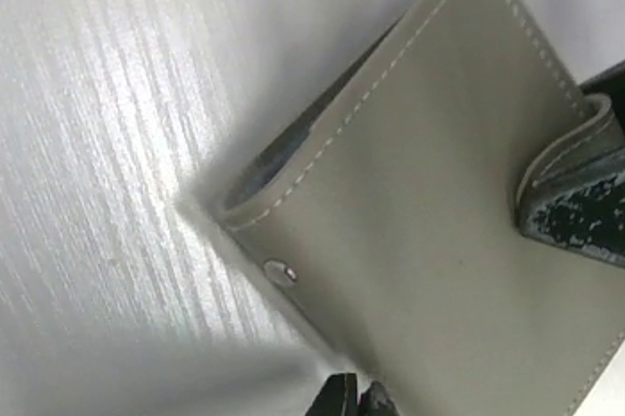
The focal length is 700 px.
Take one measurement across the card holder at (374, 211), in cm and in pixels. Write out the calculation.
Real size ≈ 8.3 cm
Opposite edges: (341, 353), (610, 104)
Size in pixels = √((610 - 341)² + (353 - 104)²) = 367 px
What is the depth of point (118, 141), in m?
0.120
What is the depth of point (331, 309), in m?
0.139
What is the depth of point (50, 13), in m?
0.110
